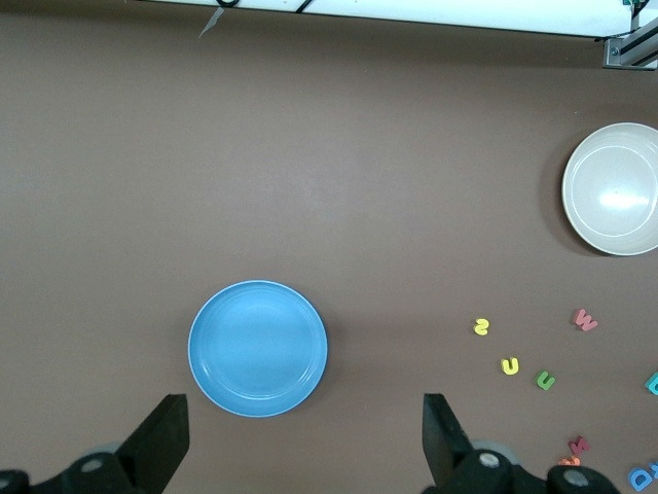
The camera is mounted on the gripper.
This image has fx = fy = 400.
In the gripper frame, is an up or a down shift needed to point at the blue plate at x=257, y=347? down
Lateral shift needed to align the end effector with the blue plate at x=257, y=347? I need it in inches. 4.0 in left
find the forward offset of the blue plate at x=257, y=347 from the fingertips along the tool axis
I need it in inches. about 16.4 in
